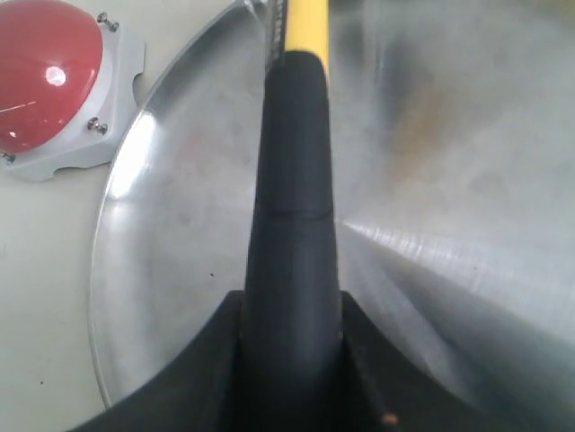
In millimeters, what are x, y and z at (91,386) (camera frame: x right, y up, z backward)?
(-99, -95, -227)

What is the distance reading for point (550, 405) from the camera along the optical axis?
142 mm

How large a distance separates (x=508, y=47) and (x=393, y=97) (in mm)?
48

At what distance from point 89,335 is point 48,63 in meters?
0.140

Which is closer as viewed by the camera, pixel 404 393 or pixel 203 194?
pixel 404 393

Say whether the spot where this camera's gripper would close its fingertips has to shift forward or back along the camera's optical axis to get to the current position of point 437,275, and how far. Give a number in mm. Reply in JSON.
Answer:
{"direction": "forward", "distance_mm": 48}

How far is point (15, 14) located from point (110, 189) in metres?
0.101

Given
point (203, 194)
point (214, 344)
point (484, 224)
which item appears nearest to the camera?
point (214, 344)

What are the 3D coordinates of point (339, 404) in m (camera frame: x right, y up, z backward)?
(0.010, -0.038, -0.083)

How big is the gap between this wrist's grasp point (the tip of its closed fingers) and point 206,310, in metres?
0.093

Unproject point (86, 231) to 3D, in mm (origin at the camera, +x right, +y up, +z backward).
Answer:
(-116, -19, -259)

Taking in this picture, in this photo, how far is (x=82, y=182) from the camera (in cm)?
27.3

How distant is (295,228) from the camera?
9.3cm

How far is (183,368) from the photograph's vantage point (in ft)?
0.257

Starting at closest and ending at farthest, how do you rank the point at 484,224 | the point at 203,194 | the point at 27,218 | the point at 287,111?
the point at 287,111, the point at 484,224, the point at 203,194, the point at 27,218

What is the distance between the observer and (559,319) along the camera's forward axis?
14.7cm

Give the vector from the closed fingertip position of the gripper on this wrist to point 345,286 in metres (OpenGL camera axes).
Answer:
(0.025, -0.004, -0.063)

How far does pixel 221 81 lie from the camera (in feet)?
0.781

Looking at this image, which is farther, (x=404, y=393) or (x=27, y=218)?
(x=27, y=218)

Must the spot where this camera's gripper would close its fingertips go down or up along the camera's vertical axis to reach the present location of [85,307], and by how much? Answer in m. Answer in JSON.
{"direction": "down", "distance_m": 0.027}

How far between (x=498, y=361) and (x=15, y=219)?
11.30 inches

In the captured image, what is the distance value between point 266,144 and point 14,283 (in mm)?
241

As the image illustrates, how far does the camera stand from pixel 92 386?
226 millimetres

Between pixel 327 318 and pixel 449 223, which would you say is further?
pixel 449 223

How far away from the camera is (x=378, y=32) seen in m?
0.206

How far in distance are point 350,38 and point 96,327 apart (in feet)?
0.624

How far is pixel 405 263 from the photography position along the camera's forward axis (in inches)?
6.89
